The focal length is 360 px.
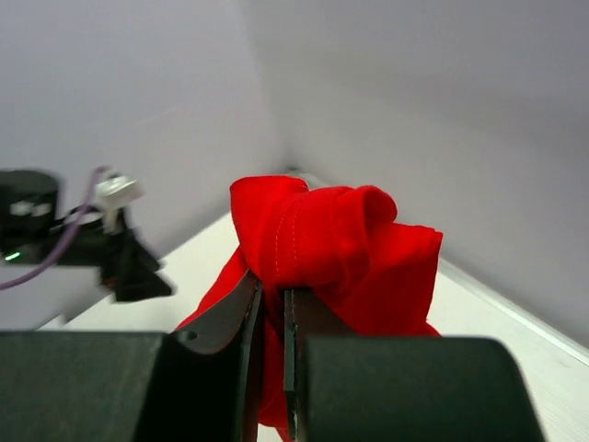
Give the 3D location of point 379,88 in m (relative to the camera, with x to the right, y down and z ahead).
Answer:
(0.145, -0.235, 0.614)

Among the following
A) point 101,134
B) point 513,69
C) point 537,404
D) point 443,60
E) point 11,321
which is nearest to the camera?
point 513,69

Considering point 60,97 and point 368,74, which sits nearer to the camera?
point 368,74

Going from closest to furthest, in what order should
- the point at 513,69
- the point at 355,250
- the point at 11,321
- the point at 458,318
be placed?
the point at 355,250 → the point at 513,69 → the point at 458,318 → the point at 11,321

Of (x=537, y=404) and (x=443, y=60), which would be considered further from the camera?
(x=537, y=404)

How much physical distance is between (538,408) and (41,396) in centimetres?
68.3

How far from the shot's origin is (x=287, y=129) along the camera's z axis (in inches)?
38.33

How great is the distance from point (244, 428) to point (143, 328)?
82.8cm

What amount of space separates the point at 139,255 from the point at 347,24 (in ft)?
1.594

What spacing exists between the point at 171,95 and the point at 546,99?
722 millimetres

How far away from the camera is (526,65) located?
1.338 ft

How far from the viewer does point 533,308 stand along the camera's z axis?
24.54 inches

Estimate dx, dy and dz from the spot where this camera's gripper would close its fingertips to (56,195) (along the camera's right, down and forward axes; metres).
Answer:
(-0.279, -0.054, 0.278)

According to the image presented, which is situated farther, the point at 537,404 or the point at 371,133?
the point at 371,133

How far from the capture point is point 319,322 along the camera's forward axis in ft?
0.268

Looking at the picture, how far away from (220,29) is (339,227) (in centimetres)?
85.5

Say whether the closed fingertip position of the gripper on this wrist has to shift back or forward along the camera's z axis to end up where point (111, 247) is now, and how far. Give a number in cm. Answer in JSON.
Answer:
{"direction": "forward", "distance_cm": 33.3}

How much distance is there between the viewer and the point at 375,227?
131mm

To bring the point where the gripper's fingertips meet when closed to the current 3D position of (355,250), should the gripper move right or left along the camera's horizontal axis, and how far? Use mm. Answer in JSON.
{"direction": "right", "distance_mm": 26}

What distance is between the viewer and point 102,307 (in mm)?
886

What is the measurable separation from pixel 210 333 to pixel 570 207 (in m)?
0.546

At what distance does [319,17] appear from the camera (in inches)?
24.69

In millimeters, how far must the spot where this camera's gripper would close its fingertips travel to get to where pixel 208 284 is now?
741

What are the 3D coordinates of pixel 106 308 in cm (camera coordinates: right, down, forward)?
(-46.4, 20.2, 88.0)

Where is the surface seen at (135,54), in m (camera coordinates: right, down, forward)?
(-0.330, -0.356, 0.740)

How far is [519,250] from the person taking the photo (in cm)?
57.3

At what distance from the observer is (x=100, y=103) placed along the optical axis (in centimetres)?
74.2
